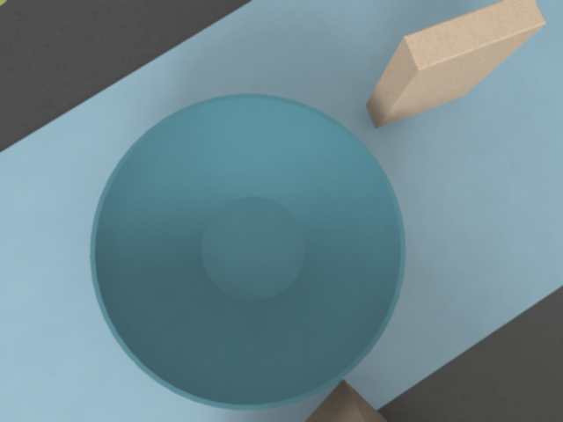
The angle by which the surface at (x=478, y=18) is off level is 0°.
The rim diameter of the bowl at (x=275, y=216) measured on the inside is 16.1 cm.
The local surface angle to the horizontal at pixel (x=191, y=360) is 46°.
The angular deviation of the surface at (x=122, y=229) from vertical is 42°.
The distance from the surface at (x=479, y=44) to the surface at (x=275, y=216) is 14.7 cm.
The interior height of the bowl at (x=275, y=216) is 4.6 cm.
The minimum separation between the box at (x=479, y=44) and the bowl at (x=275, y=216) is 2.7 cm.
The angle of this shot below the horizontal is 84°.
